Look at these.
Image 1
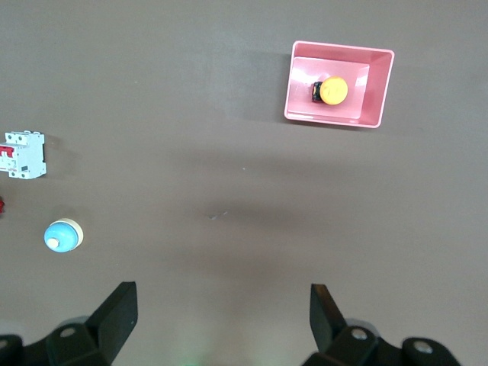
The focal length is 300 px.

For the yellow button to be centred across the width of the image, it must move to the left.
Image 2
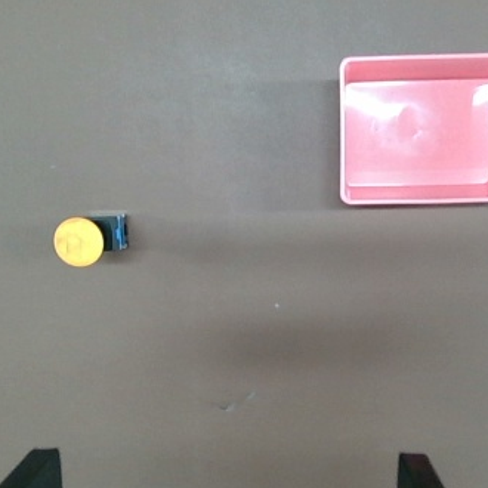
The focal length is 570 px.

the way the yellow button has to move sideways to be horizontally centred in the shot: right.
